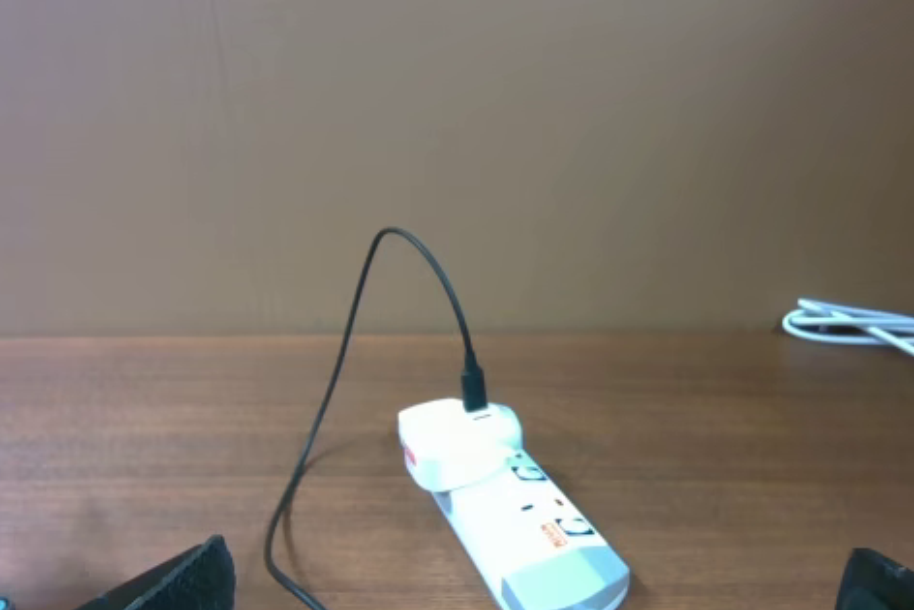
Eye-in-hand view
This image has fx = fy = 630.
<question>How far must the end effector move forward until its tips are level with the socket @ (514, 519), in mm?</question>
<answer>206 mm</answer>
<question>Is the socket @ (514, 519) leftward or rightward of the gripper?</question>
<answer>Left</answer>
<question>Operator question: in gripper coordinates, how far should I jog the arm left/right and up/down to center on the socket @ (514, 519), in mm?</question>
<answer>Left by 14 mm, down by 162 mm</answer>
